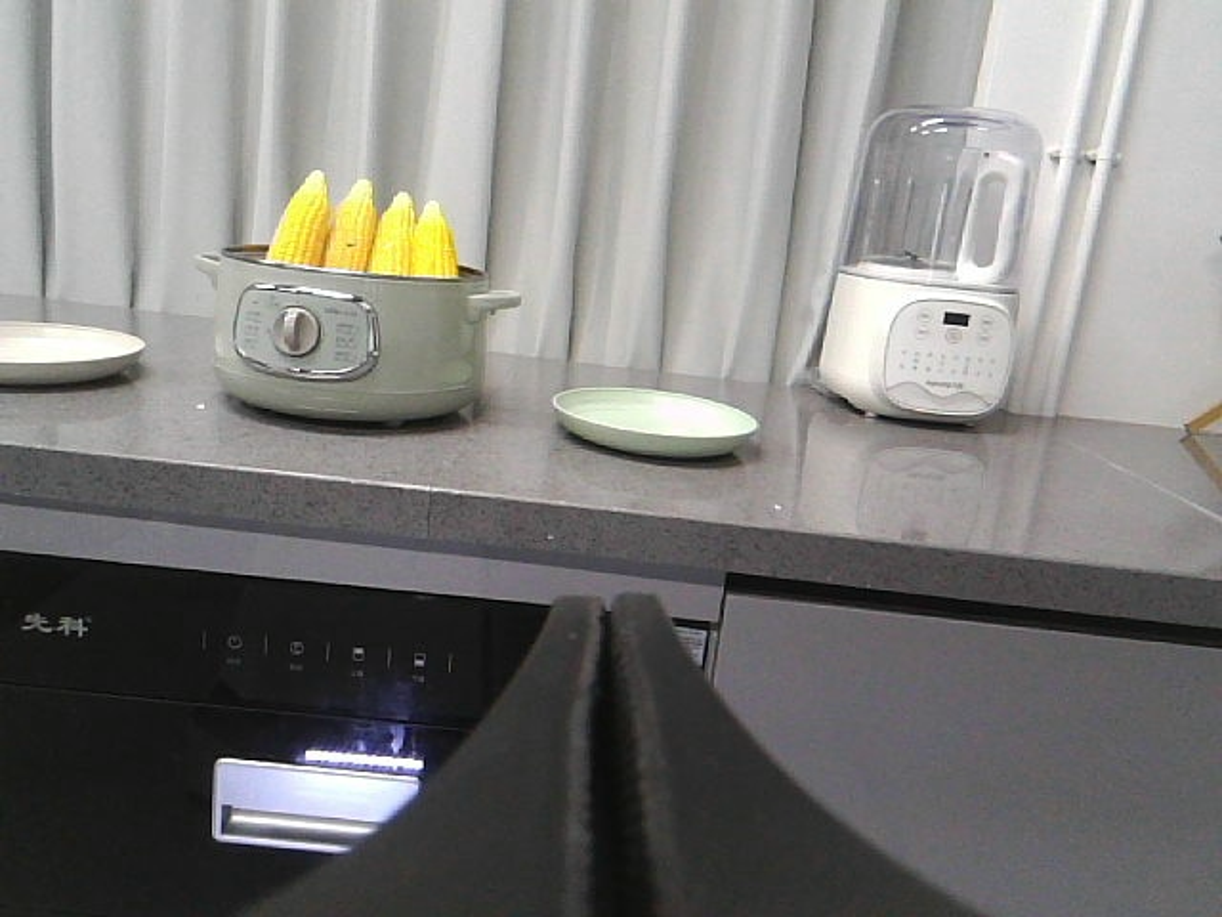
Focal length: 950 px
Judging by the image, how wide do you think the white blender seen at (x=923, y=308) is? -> around 218 millimeters
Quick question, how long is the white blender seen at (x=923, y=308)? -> around 353 millimeters
